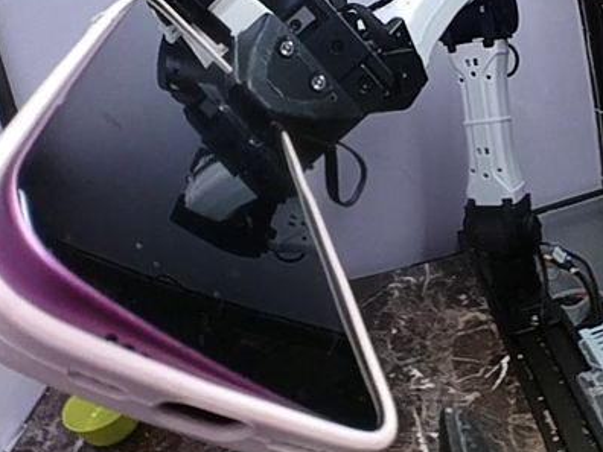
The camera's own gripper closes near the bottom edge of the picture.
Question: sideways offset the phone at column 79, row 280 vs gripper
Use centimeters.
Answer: 3.7 centimetres to the left

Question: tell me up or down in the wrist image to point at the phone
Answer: Up

